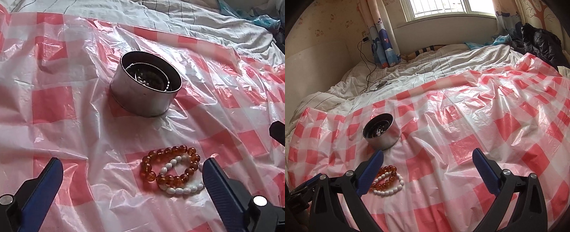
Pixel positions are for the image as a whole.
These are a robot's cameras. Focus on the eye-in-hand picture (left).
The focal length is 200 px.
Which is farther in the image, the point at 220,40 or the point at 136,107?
the point at 220,40

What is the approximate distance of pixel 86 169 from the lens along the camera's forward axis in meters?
0.19

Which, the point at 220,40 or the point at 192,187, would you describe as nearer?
the point at 192,187

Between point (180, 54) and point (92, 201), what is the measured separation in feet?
1.24

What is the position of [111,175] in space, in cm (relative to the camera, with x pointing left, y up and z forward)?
(3.2, -6.3, 19.6)

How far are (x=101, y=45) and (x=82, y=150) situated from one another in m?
0.21

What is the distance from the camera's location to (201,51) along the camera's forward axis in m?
0.48

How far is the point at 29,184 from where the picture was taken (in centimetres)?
8.1

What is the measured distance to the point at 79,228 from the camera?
136 millimetres

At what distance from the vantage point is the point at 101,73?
0.941ft

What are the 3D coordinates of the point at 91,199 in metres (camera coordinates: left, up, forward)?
(0.045, -0.077, 0.161)

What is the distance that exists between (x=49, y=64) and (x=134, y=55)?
13.2cm

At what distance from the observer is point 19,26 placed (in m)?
0.28

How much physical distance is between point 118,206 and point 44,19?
355 millimetres

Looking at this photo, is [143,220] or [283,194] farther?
[283,194]

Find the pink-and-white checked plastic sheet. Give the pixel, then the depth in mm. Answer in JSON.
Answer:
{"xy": [6, 104], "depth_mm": 198}

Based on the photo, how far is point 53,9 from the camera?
38.7cm

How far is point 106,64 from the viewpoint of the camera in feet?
1.02
